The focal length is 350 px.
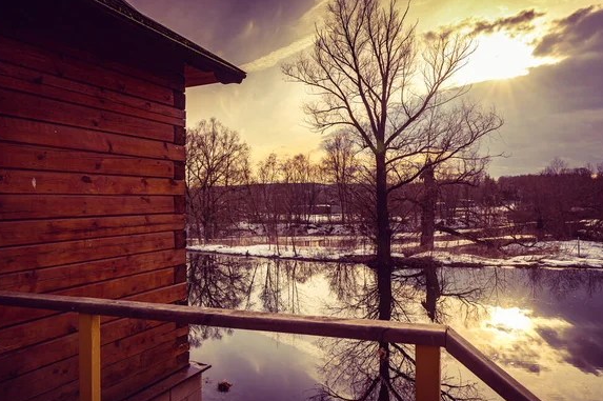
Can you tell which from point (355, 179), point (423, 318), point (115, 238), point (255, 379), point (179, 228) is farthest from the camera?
point (355, 179)

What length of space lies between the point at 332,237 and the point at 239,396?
26475mm

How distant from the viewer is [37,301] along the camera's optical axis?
194 cm

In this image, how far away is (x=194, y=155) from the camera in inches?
1507

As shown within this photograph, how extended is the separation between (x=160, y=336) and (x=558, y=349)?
8.49 m

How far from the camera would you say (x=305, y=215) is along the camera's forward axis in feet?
180

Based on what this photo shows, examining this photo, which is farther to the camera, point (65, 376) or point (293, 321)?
point (65, 376)

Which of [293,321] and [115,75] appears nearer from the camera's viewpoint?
[293,321]

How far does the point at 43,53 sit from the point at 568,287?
1633 centimetres

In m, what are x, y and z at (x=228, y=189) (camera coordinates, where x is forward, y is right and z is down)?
(39.92, -8.23, -1.18)

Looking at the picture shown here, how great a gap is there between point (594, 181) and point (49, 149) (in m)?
45.3

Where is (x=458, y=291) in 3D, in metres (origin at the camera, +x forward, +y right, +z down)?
(12.78, 5.70, 3.30)

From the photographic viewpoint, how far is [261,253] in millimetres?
22556

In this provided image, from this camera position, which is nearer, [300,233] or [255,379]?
[255,379]

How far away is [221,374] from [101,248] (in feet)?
16.2

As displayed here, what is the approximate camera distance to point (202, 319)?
1.55m

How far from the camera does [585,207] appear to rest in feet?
102

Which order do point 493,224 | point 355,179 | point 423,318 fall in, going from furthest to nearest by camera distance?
point 493,224
point 355,179
point 423,318

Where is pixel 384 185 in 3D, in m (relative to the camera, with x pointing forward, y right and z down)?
(16.95, 4.01, -0.71)

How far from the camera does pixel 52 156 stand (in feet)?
11.0

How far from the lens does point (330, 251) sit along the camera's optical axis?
2169 centimetres

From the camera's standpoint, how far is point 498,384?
107 cm

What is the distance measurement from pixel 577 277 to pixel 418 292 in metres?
7.31
